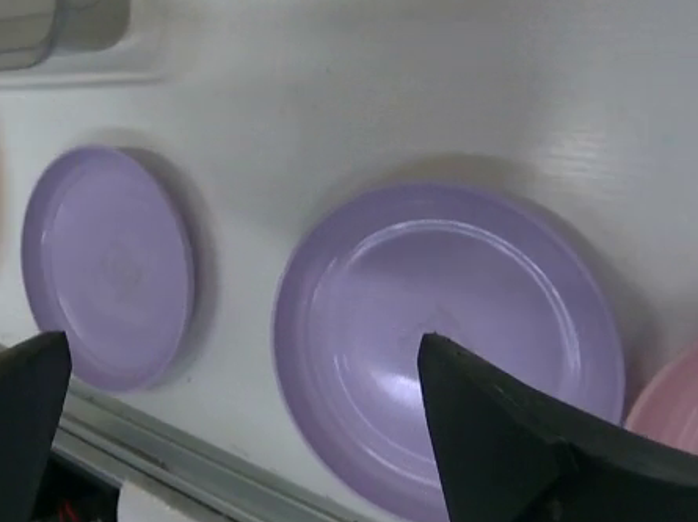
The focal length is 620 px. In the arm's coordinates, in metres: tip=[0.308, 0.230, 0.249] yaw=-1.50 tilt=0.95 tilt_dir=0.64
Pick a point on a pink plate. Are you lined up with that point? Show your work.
Pink plate: pixel (695, 406)
Going straight down, the gripper lands at: (509, 266)
Gap right in the picture ≈ 0.086 m
Gap up in the picture ≈ -0.060 m
Picture right, in the arm's axes = (cos(yaw), sin(yaw)) = (cos(-1.50), sin(-1.50)) = (0.071, -0.997)
Picture up, in the arm's axes = (-sin(yaw), cos(yaw)) = (0.997, 0.071)
Move = gap right · picture right + gap up · picture up = 0.086 · (0.071, -0.997) + (-0.060) · (0.997, 0.071) = (-0.054, -0.090) m
New position = tip + move = (0.308, 0.230) + (-0.054, -0.090) = (0.254, 0.140) m
Length of the move = √((-0.054)² + (-0.090)²) = 0.105 m
Lined up (within 0.02 m)? 0.105 ≥ 0.02, so no
